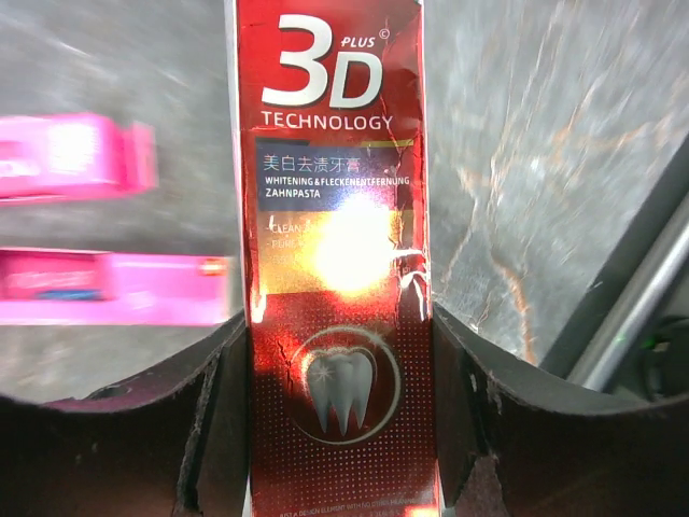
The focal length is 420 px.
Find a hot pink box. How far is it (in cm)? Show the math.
Location: (75, 156)
Endpoints: (75, 115), (79, 200)
Size in pixels = sqrt((79 - 75)**2 + (200 - 115)**2) = 85 px
True size ~ 4.7 cm
Depth = focal length * true size / size in pixels = 420 * 4.7 / 85 = 23.2 cm
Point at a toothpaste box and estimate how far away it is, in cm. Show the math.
Location: (326, 81)
Endpoints: (244, 261), (427, 255)
Size in pixels = sqrt((427 - 244)**2 + (261 - 255)**2) = 183 px
True size ~ 5.1 cm
Depth = focal length * true size / size in pixels = 420 * 5.1 / 183 = 11.7 cm
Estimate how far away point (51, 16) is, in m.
0.255
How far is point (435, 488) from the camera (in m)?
0.118
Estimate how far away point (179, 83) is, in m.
0.261
